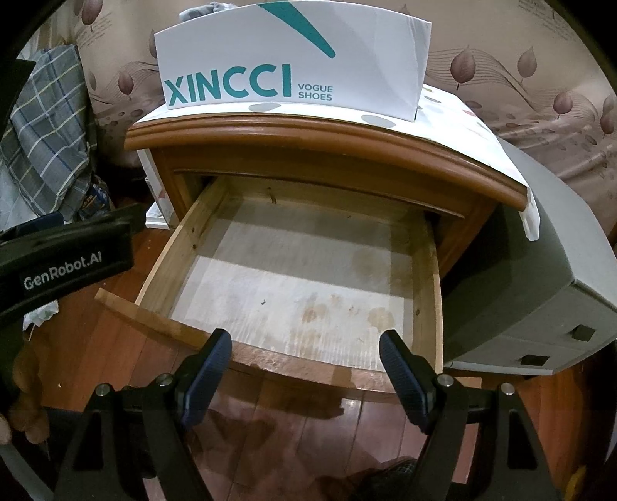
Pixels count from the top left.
Is the surface at (266, 236) farther from the camera than the surface at (304, 66)?
Yes
Depth check: which is nearer the camera, the surface at (305, 284) or the surface at (277, 226)? Reply in plain English.
Pretty sure it's the surface at (305, 284).
depth of the surface at (202, 209)
Reply in plain English.
Somewhere near 34.9 cm.
Camera distance of the surface at (145, 402)? Reply in plain English.
I'd say 5.8 cm.
Report the depth value at the surface at (346, 327). Reply in plain English.
Depth: 30.1 cm.
how far away is the surface at (277, 226) from the surface at (145, 402)
Reply in plain English.
I get 35.8 cm.
Distance, the surface at (202, 209) to the surface at (266, 236)? Reply in plain English.
Best guess: 11.6 cm.
